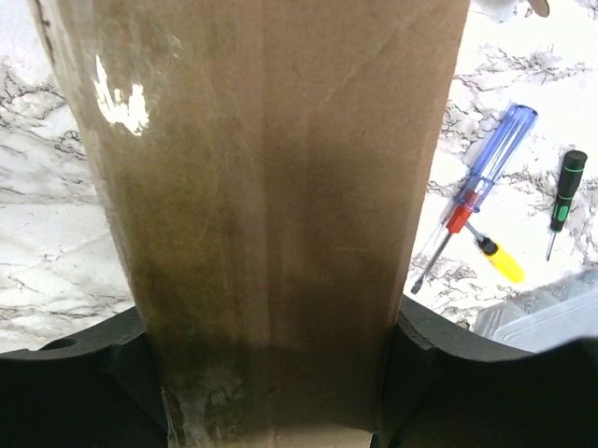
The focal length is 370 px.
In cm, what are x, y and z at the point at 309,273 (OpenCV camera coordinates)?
(0.2, 0.9, 7.6)

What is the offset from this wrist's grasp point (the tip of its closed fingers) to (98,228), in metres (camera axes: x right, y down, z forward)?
(-0.131, -0.019, 0.096)

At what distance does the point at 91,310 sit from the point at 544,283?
51.7 cm

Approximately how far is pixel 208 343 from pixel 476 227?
0.352 m

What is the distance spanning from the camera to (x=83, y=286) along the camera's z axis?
0.264 metres

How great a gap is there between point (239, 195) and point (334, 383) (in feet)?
0.183

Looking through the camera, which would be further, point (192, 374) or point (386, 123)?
point (192, 374)

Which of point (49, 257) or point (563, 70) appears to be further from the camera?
point (563, 70)

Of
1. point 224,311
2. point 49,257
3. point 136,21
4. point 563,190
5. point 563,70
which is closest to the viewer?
point 136,21

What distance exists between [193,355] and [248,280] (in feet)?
0.081

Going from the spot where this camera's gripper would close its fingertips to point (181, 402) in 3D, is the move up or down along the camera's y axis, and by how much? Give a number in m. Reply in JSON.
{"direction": "down", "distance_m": 0.025}

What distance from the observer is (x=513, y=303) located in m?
0.463

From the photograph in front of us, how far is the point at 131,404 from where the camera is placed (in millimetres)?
71

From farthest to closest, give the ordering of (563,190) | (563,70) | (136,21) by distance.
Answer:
(563,190)
(563,70)
(136,21)

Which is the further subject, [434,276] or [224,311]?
[434,276]

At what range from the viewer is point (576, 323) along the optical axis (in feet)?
1.563

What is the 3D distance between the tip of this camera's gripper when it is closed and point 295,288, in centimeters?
7.2

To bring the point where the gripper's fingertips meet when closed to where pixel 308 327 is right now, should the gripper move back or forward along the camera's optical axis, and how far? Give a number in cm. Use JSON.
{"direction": "back", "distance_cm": 6.7}

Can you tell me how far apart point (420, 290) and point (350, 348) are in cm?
33.2

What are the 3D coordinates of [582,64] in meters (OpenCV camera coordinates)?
(0.241, -0.141, 0.311)

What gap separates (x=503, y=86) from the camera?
0.969 ft

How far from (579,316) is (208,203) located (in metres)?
0.567

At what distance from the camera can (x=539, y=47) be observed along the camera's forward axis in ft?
0.944

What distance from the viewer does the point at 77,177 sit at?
0.739 feet

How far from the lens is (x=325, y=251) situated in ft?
0.242

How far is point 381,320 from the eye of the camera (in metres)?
0.085

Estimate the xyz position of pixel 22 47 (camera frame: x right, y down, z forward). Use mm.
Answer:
(-143, -93, 185)
